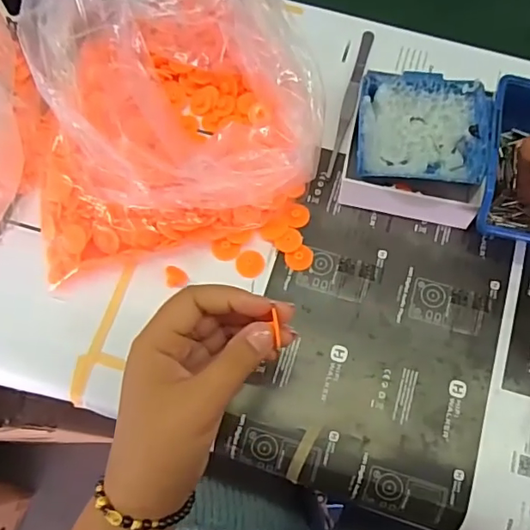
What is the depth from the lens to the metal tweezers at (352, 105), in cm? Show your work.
Opposite edges: (368, 31), (330, 177)
Real size parallel to the image plane ≈ 13.2 cm
Size in the image = √((368 − 330)² + (177 − 31)²) = 151 px
Focal length ≈ 510 px
Distance from the camera = focal length × real size ÷ size in the image = 510 × 13.2 ÷ 151 = 44.6 cm
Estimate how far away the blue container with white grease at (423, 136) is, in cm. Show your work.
Opposite edges: (356, 129), (490, 129)
Real size parallel to the image plane ≈ 10.7 cm
Size in the image = 490 − 356 = 134 px
Distance from the camera = focal length × real size ÷ size in the image = 510 × 10.7 ÷ 134 = 40.7 cm
